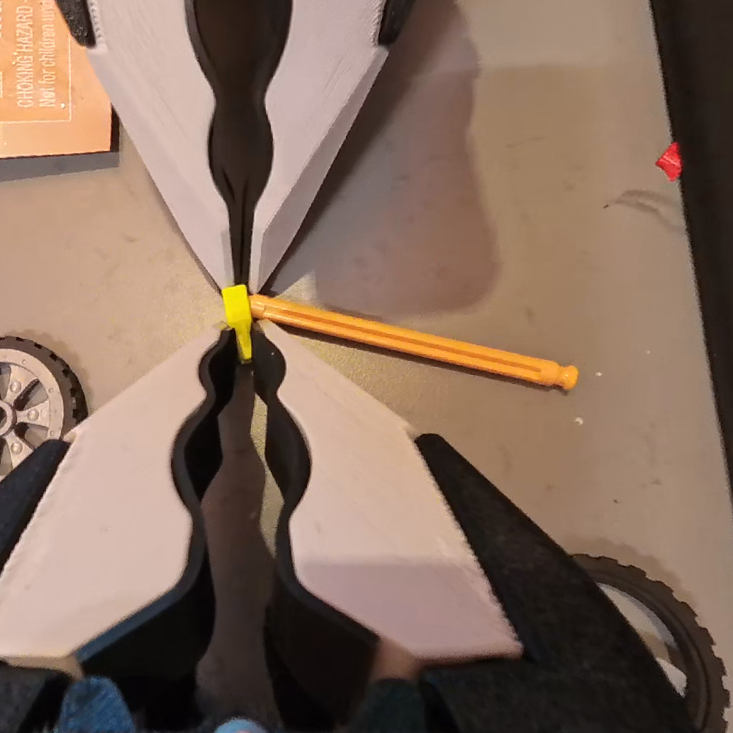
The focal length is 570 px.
Query: How far off is the point at (303, 728) from the orange rod @ (412, 336)?
Result: About 9.9 cm.
Query: What's the depth of the tyre @ (4, 420) in this frame?
Result: About 14.1 cm.
Query: Is the orange rod @ (412, 336) nearer to the point the photo was taken from than the point at (297, 584)? (Y/N)
Result: N.
